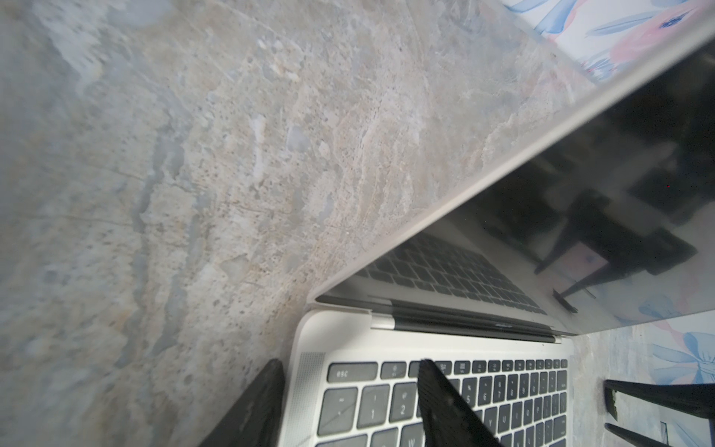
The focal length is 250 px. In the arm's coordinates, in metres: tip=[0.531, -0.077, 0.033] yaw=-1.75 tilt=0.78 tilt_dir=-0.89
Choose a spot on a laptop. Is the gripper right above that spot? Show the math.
Laptop: pixel (415, 306)
Going straight down, the gripper lands at: (342, 361)
Error right in the picture ≈ 0.030 m
Error up in the picture ≈ 0.019 m
Picture right, in the arm's axes = (cos(yaw), sin(yaw)) = (cos(-1.75), sin(-1.75)) = (-0.178, -0.984)
Picture up, in the arm's axes = (-sin(yaw), cos(yaw)) = (0.984, -0.178)
Move = error right × picture right + error up × picture up = 0.030 × (-0.178, -0.984) + 0.019 × (0.984, -0.178) = (0.013, -0.033) m
Goal = tip + move = (0.531, -0.077) + (0.013, -0.033) = (0.544, -0.110) m
Distance to move = √(0.013² + (-0.033)²) = 0.035 m
Lined up (within 0.02 m)? 0.035 ≥ 0.02, so no
